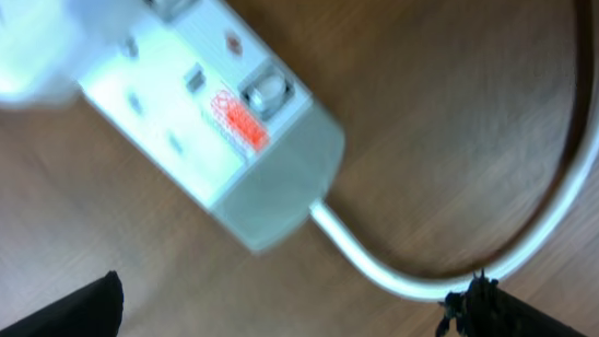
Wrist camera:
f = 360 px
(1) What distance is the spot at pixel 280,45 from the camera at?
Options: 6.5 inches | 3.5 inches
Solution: 6.5 inches
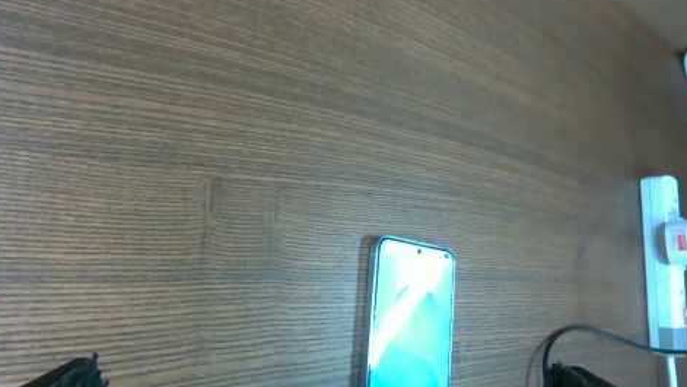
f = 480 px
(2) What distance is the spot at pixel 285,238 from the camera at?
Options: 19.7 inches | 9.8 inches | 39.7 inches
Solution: 9.8 inches
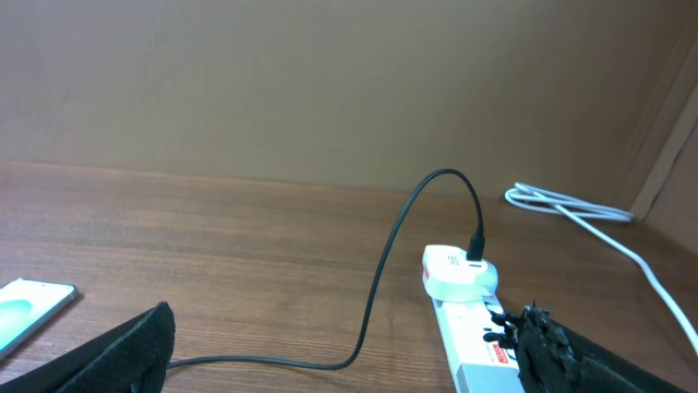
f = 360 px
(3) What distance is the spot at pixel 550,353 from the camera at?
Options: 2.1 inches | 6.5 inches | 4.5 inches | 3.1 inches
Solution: 3.1 inches
